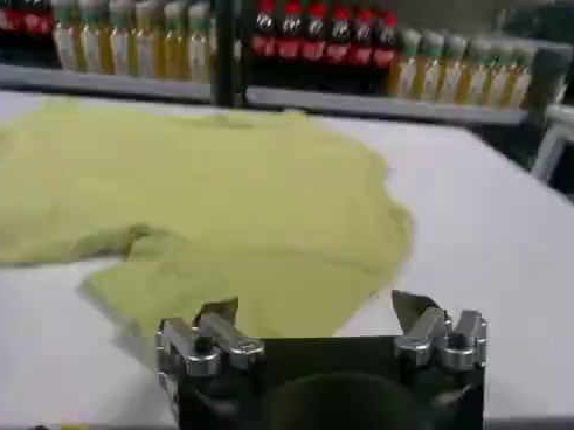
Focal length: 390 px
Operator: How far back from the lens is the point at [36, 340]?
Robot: About 20.9 centimetres from the camera.
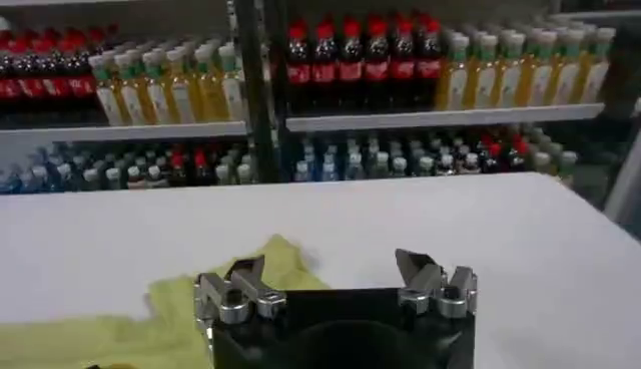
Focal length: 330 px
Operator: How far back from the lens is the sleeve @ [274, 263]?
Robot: About 33.5 centimetres from the camera.
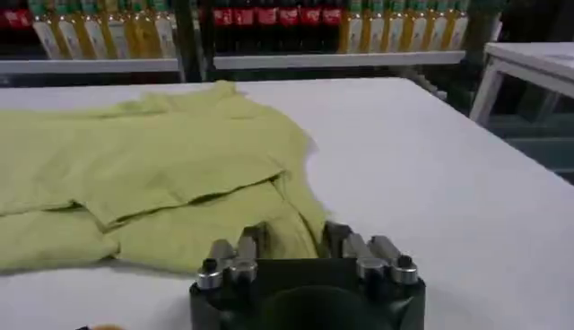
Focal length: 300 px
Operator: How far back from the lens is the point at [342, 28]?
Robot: About 100.2 centimetres from the camera.
